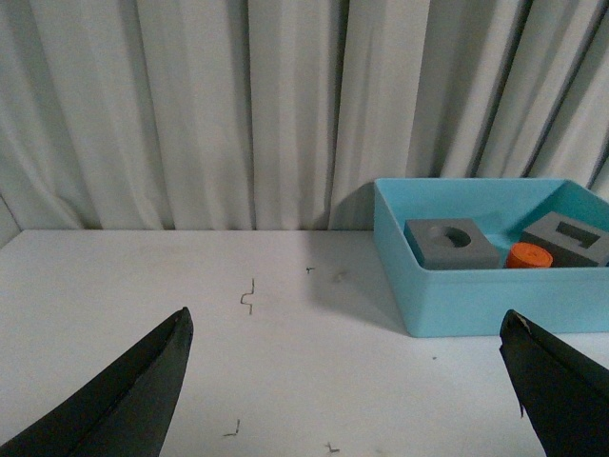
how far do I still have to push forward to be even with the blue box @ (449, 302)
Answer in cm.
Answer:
23.7 cm
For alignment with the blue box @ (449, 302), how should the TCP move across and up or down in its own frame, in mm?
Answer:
right: 147 mm; down: 197 mm
